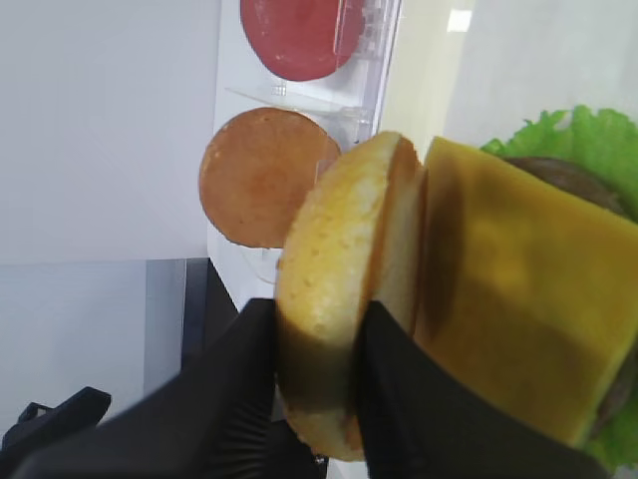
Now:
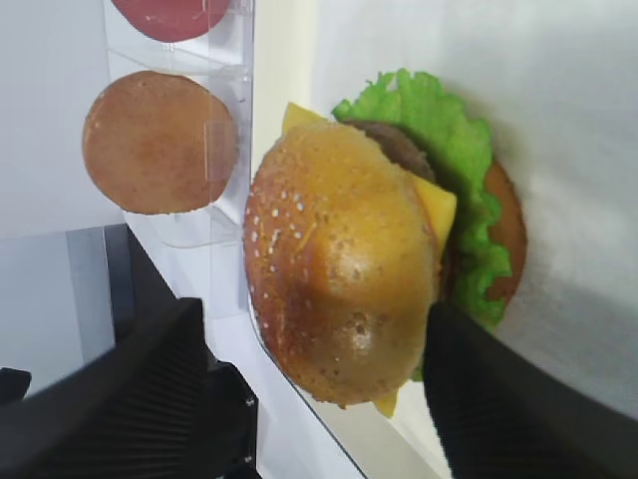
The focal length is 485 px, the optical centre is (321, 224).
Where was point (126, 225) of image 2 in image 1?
[208, 259]
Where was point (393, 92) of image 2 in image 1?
[563, 131]
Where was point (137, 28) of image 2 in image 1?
[266, 66]
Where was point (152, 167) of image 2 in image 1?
[261, 200]
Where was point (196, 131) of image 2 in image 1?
[308, 168]
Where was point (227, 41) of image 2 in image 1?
[346, 85]
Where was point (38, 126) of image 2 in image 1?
[143, 158]
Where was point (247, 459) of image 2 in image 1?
out of view
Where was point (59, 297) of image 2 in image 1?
[131, 325]
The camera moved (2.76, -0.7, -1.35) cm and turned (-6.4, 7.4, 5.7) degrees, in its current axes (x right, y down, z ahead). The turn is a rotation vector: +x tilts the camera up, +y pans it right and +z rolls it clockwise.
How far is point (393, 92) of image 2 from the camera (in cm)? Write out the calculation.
Match in image 1: (563, 131)
Lens distortion: small
Corrected for the turn = (563, 131) rotated by (6.4, -7.4, -5.7) degrees = (482, 60)
Shift in x = 482 − 393 = 89 px
Pixels from centre = 482 − 321 = 161 px
Depth = (focal length × move right − pixels from centre × move ahead) ÷ shift = (485 × 2.76 − 161 × (-1.35)) ÷ 89 = (1338.6 − (-217.35)) ÷ 89 = 1555.95 ÷ 89 = 17.5 cm
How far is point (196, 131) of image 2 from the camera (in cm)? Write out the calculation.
Match in image 1: (308, 168)
Lens distortion: small
Corrected for the turn = (308, 168) rotated by (6.4, -7.4, -5.7) degrees = (235, 116)
Shift in x = 235 − 196 = 39 px
Pixels from centre = 235 − 321 = -86 px
Depth = (focal length × move right − pixels from centre × move ahead) ÷ shift = (485 × 2.76 − (-86) × (-1.35)) ÷ 39 = (1338.6 − 116.1) ÷ 39 = 1222.5 ÷ 39 = 31.3 cm
